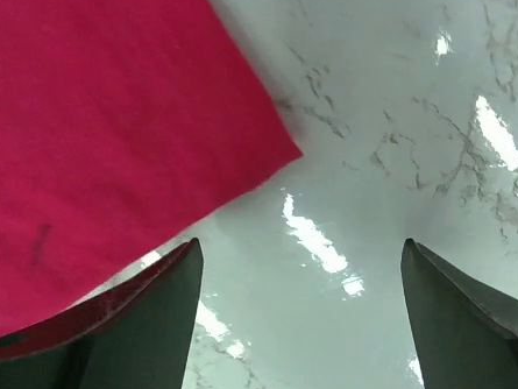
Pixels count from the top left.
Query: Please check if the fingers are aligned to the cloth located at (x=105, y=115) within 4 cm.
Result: no
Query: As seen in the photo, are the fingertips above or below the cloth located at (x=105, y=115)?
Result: below
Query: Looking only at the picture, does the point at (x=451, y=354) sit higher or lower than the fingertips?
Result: lower
